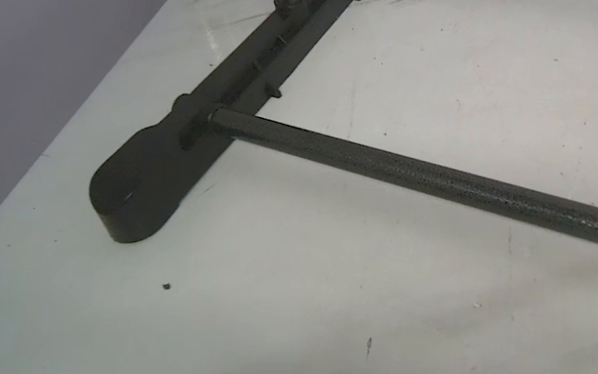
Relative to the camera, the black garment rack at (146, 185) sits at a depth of 252 millimeters.
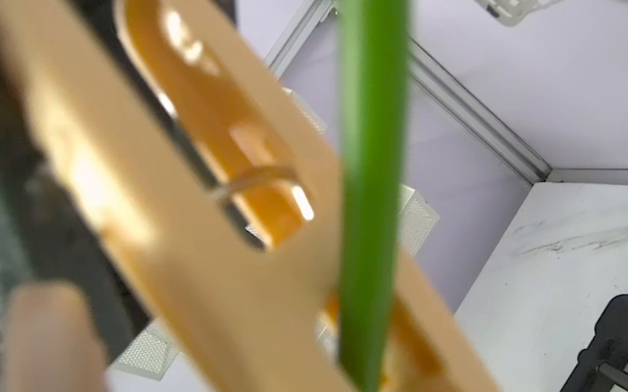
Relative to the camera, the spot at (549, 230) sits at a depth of 619 millimeters.
